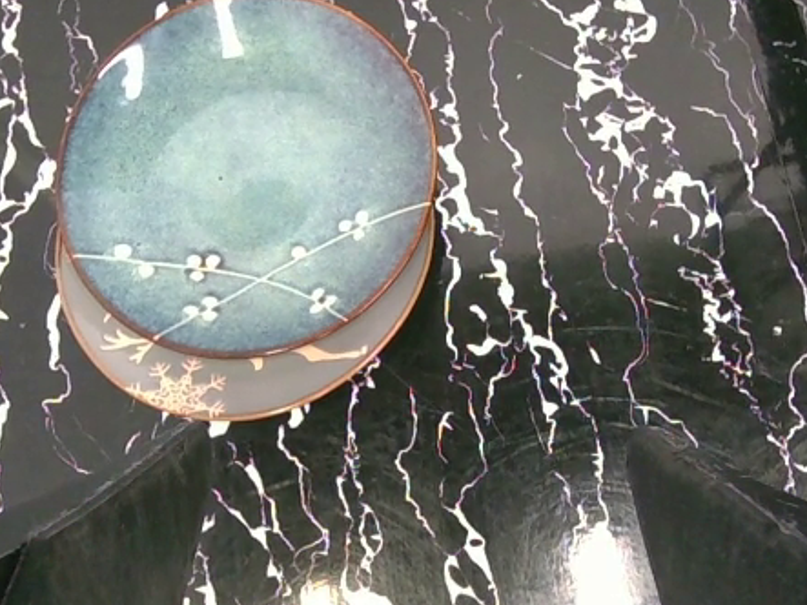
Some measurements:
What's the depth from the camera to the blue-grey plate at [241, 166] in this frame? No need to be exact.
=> Around 41cm
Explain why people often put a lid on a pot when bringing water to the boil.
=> A lid traps heat and steam, so the water boils faster and uses less energy.
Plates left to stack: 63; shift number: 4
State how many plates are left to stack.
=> There are 63 plates left to stack.
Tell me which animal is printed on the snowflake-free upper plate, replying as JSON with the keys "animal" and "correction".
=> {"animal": null, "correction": "The upper plate has no animal on it; it is decorated with pale crossing stems and small blossoms."}
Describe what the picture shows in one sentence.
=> A round blue-green plate with a floral line pattern sits on top of another plate with a snowflake design, on a shiny dark marble-like surface with dark gripper fingers at the bottom corners.
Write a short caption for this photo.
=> Two stacked decorative plates rest on a glossy black surface with white veins.
